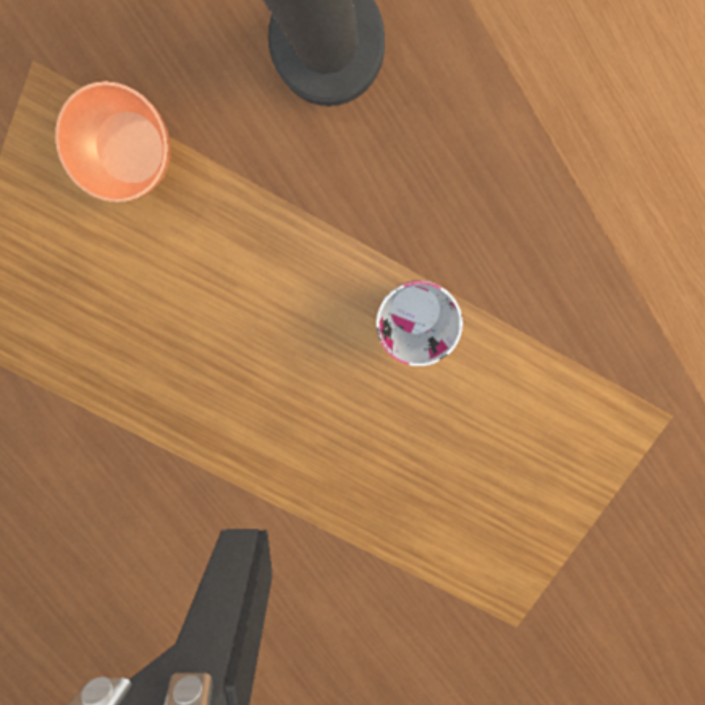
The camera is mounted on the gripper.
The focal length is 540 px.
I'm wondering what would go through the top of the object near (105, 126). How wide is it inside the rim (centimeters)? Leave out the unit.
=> 8
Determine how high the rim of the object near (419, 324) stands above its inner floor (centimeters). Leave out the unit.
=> 6
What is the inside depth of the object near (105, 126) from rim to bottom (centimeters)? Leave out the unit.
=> 3
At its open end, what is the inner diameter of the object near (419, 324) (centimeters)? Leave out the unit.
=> 6
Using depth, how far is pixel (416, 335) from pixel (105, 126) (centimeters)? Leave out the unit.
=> 31
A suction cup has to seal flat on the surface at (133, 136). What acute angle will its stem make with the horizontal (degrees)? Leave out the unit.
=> 90
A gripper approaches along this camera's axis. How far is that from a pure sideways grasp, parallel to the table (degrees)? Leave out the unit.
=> 75
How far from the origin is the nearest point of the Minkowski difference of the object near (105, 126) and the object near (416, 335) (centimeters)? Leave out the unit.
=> 20
